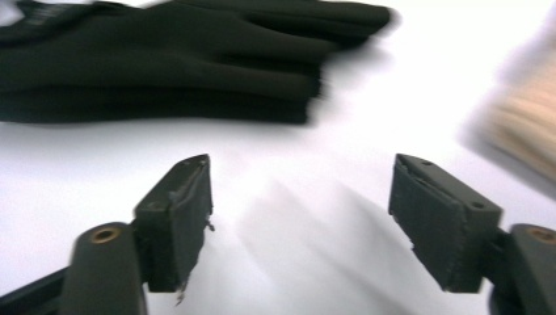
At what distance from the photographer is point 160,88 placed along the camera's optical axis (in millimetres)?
145

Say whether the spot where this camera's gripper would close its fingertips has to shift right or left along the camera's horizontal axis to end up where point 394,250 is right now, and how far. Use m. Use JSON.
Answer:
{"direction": "right", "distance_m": 0.037}

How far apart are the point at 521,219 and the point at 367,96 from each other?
0.085 metres

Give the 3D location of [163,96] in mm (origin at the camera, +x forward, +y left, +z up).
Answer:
(149, 60, 32)

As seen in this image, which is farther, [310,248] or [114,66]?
[114,66]

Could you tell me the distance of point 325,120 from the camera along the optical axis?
14.7 cm

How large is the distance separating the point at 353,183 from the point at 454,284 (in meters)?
0.064

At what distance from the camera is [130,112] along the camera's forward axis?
0.515ft

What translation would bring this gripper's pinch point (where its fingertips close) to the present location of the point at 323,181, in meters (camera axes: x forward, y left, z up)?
(0.016, -0.012, -0.005)

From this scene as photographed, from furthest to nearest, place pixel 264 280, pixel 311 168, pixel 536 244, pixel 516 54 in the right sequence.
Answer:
pixel 516 54
pixel 311 168
pixel 264 280
pixel 536 244

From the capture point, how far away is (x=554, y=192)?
117 millimetres

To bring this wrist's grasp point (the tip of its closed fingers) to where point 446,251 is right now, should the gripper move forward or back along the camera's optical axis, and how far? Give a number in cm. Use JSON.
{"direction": "back", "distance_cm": 4.5}

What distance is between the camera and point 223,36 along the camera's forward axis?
0.140 metres

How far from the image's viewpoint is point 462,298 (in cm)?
9.5

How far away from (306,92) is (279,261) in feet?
0.296

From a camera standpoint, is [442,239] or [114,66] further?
[114,66]

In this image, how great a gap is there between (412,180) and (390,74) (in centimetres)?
9.8

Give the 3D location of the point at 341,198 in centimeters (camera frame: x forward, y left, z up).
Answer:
(12.4, -2.8, -1.8)

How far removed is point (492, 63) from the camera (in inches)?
6.25

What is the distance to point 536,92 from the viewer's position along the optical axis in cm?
11.9

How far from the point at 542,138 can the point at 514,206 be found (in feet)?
0.094

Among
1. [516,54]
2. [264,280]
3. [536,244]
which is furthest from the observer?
[516,54]

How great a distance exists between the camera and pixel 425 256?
77mm

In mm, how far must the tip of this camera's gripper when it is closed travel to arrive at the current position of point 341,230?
30

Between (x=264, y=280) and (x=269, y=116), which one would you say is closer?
(x=264, y=280)

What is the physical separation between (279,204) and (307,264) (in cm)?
2.8

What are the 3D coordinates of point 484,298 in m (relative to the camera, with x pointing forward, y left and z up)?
(0.087, -0.064, -0.043)
